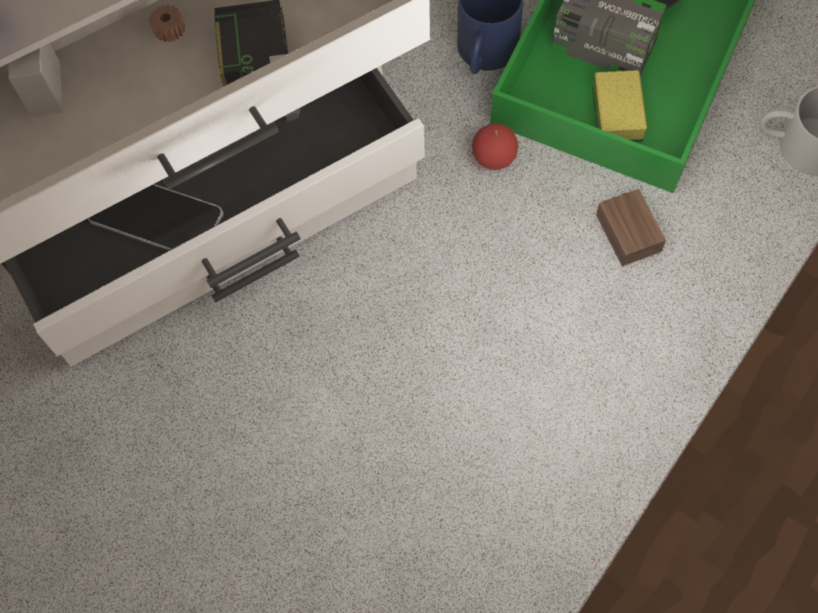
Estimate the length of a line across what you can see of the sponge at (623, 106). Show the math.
Real size ≈ 6.5 cm
Edge pixels: (594, 109), (644, 104)
Size in the image = √((644 - 594)² + (109 - 104)²) = 50 px
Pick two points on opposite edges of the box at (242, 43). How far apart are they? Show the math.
Real size ≈ 6.8 cm
Edge pixels: (217, 47), (285, 38)
Size in the image = √((285 - 217)² + (47 - 38)²) = 69 px
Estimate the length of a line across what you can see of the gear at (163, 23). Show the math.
Real size ≈ 3.3 cm
Edge pixels: (151, 28), (182, 18)
Size in the image = √((182 - 151)² + (28 - 18)²) = 33 px
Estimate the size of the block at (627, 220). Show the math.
Real size ≈ 8.7 cm
Edge pixels: (615, 196), (646, 257)
Size in the image = √((646 - 615)² + (257 - 196)²) = 68 px
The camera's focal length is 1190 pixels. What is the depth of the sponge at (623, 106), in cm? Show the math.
Depth = focal length · real size / size in the image = 1190 · 6.5 / 50 = 154.7 cm
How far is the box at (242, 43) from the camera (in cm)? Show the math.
Depth = focal length · real size / size in the image = 1190 · 6.8 / 69 = 117.3 cm
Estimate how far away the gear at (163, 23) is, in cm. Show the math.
Depth = focal length · real size / size in the image = 1190 · 3.3 / 33 = 119.0 cm
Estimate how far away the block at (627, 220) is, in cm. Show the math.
Depth = focal length · real size / size in the image = 1190 · 8.7 / 68 = 152.2 cm
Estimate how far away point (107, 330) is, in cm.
145.1
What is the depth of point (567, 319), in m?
1.494
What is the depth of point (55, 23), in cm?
114.0
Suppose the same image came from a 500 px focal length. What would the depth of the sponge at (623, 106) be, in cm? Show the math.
Depth = focal length · real size / size in the image = 500 · 6.5 / 50 = 65.0 cm
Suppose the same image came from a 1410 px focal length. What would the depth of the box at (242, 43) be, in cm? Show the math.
Depth = focal length · real size / size in the image = 1410 · 6.8 / 69 = 139.0 cm
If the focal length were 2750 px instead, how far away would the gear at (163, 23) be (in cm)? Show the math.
Depth = focal length · real size / size in the image = 2750 · 3.3 / 33 = 275.0 cm
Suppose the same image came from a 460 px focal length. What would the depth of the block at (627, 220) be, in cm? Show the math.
Depth = focal length · real size / size in the image = 460 · 8.7 / 68 = 58.9 cm
